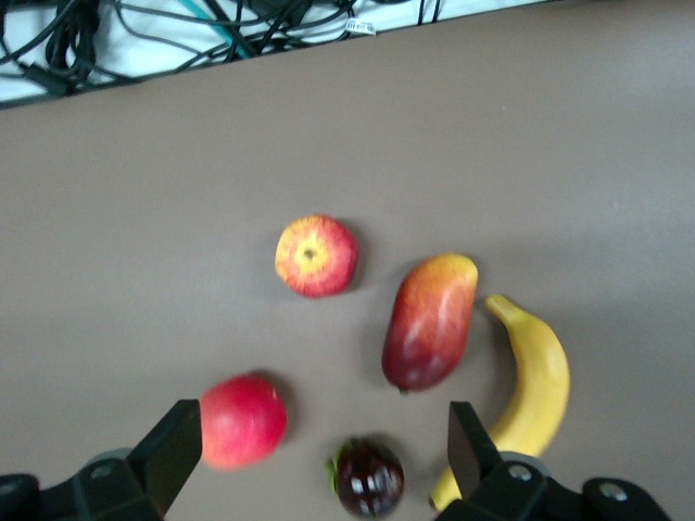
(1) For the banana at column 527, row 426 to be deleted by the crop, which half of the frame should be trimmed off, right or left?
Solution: right
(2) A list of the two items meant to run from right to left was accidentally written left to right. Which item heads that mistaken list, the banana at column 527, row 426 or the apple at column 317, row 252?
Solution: the apple
